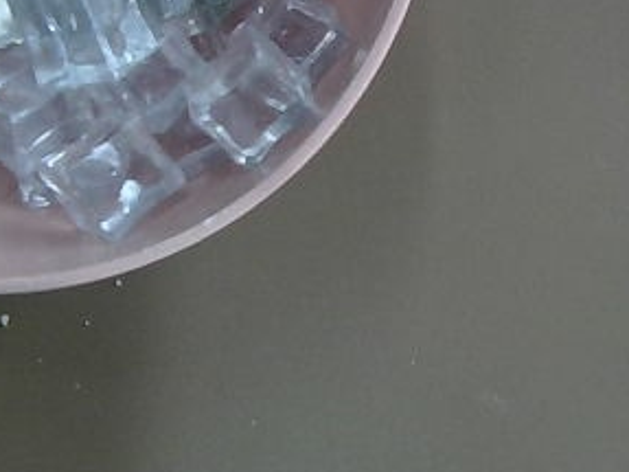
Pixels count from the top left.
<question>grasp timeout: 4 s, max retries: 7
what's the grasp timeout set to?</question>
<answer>4 s</answer>
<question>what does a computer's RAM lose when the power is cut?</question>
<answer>its stored data</answer>
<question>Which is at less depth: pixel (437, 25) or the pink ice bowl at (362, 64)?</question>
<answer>pink ice bowl at (362, 64)</answer>
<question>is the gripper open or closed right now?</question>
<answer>Can't tell, no gripper fingers are visible in this photo.</answer>
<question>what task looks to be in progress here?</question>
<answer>It's not clear, but it may involve handling the clear cubes in the pink bowl.</answer>
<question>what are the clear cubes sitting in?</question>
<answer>a pink bowl</answer>
